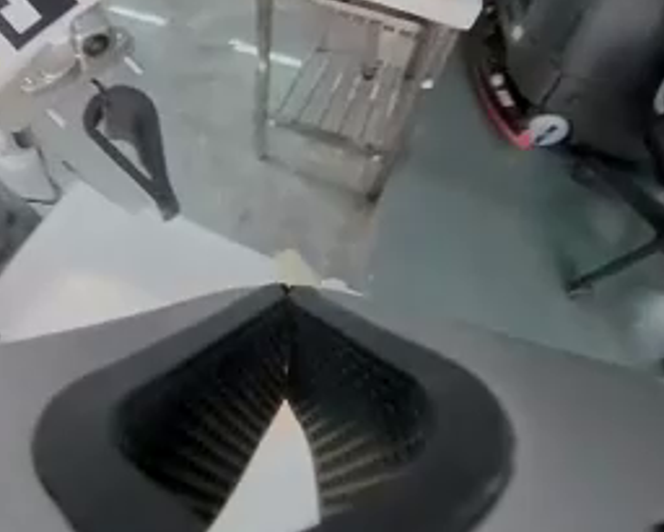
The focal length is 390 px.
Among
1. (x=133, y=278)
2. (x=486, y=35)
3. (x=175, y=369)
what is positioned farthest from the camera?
(x=486, y=35)

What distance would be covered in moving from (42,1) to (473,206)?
41.27 inches

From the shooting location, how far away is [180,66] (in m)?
1.434

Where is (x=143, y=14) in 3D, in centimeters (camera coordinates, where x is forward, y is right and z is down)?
(150.3, -93.8, -116.4)

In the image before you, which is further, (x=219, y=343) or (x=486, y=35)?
(x=486, y=35)

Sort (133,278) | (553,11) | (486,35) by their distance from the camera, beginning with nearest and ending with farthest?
(133,278), (553,11), (486,35)

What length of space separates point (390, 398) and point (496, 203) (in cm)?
108.5

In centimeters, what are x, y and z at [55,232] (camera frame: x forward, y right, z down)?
(38.3, -29.9, -1.5)

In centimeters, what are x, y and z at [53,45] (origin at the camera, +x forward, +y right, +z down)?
(17.2, -16.7, -11.6)

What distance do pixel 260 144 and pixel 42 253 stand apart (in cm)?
96.8

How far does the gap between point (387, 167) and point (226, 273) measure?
792 mm

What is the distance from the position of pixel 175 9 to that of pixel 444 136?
4.837 feet

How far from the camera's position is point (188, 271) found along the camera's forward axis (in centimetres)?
40.2

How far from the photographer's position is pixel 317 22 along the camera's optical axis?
1640 millimetres

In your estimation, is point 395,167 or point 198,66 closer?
point 395,167

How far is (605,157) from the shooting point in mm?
1108

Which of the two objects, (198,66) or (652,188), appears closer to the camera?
(652,188)

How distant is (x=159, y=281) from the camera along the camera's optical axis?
39.4 cm

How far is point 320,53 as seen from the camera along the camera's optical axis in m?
1.566

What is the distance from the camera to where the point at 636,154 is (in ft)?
3.488

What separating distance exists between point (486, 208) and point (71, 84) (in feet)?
3.393

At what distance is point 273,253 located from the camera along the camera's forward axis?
125.6cm

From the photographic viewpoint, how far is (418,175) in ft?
3.471
